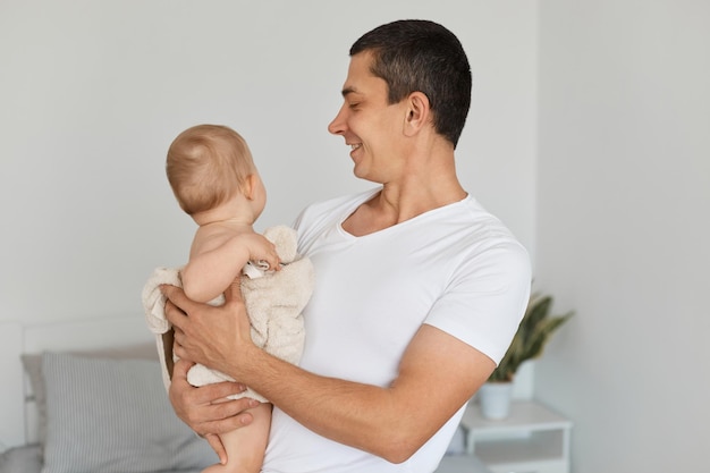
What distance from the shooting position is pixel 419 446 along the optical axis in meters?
1.39

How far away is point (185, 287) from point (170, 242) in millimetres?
1695

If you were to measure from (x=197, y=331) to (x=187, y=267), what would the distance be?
0.12 m

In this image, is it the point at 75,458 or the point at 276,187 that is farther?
the point at 276,187

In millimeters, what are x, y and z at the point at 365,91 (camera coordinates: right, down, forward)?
(20, -271, 1598)

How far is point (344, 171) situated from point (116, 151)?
85 cm

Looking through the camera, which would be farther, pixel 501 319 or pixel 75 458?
pixel 75 458

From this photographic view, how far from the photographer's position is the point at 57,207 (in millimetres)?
3059

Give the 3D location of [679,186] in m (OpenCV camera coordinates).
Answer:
(0.97, -0.15, 2.55)

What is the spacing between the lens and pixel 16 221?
9.91ft

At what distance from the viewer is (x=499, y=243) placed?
1.48 metres

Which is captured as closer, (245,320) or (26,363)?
(245,320)

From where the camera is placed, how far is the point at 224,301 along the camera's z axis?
1.56 m

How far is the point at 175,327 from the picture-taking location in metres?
1.57

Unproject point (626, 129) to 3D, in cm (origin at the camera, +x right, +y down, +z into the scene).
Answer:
(90, -35, 282)

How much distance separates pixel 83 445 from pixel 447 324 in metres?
1.74

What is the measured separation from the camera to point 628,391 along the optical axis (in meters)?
2.84

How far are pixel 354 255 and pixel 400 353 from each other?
0.22 m

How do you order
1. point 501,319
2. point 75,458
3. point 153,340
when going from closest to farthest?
point 501,319, point 75,458, point 153,340

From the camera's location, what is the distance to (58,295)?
3086 mm

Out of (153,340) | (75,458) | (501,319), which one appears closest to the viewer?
(501,319)

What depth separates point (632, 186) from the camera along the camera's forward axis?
279 cm

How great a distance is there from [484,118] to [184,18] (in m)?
1.24
